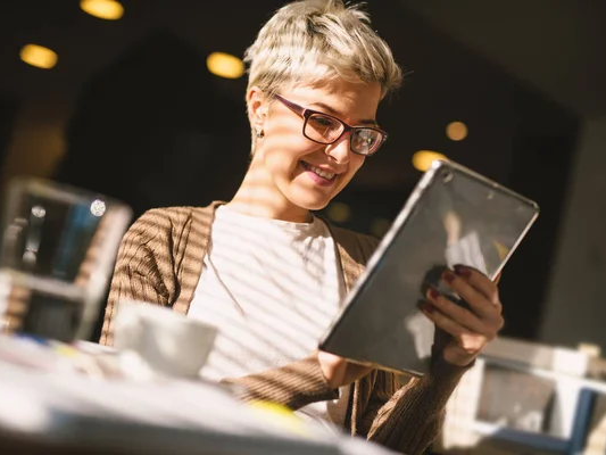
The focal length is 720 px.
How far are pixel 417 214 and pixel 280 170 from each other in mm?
647

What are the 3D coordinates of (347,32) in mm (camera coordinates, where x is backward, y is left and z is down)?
(-1537, -94, -413)

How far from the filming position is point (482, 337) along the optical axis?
1085 mm

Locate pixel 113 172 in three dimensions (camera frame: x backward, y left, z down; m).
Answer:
(-2.63, 0.69, -0.20)

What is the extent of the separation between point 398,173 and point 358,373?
227 centimetres

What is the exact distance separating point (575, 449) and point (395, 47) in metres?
1.85

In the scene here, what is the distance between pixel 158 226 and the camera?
1.52 metres

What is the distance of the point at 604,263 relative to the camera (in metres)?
4.60

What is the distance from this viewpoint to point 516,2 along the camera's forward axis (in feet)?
12.3

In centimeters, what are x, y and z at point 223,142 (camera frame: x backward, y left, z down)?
(-270, 30, -32)

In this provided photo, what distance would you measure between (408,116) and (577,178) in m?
1.71

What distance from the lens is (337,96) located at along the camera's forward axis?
1.49 meters

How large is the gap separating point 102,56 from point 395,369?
2.08m

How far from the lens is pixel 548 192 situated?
14.1ft

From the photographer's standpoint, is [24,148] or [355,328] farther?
[24,148]

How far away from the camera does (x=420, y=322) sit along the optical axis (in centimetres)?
105

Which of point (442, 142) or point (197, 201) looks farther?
point (442, 142)

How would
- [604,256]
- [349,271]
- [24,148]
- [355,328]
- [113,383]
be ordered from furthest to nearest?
1. [604,256]
2. [24,148]
3. [349,271]
4. [355,328]
5. [113,383]

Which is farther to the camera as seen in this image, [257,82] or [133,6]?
[133,6]

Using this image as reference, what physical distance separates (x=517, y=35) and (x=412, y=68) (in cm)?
102

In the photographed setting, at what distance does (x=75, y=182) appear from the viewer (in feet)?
8.59

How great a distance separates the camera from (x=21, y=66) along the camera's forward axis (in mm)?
2662

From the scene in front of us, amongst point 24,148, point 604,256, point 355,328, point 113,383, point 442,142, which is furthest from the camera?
point 604,256
